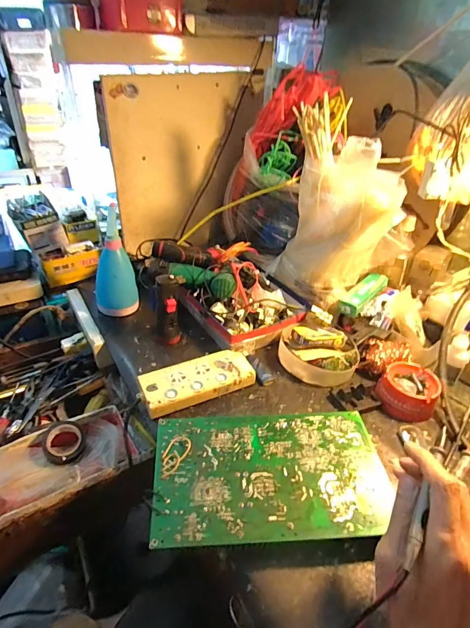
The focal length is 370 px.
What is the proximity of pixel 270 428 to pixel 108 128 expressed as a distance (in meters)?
0.601

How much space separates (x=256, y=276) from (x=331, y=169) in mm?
231

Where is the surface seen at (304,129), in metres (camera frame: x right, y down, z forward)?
(0.115, -0.308, 0.613)

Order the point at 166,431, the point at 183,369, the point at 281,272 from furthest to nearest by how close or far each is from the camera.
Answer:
the point at 281,272
the point at 183,369
the point at 166,431

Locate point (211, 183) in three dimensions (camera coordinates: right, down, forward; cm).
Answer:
(-6.0, -31.9, 88.6)

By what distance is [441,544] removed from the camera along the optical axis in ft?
0.931

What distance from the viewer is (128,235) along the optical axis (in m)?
0.793

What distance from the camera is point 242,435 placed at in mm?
483

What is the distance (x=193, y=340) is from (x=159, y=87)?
48.8 cm

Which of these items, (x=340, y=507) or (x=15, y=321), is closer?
(x=340, y=507)

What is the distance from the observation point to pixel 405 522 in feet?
1.014

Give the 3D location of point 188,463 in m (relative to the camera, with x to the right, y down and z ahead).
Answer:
(-0.058, 0.182, 0.444)

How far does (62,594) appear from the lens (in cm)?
79.0

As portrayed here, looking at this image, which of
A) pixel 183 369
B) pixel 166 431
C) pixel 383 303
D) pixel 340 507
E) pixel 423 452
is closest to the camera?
pixel 423 452

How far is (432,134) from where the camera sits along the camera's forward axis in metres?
0.637

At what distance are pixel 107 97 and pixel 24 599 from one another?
42.26 inches

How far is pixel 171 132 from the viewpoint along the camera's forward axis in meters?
0.754

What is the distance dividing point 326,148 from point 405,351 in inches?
14.36

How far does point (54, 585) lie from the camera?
2.719ft

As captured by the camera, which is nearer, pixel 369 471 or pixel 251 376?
pixel 369 471

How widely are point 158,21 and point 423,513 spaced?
0.844 m

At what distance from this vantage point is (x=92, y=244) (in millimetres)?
854

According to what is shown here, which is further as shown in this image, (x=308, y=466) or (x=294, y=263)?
(x=294, y=263)
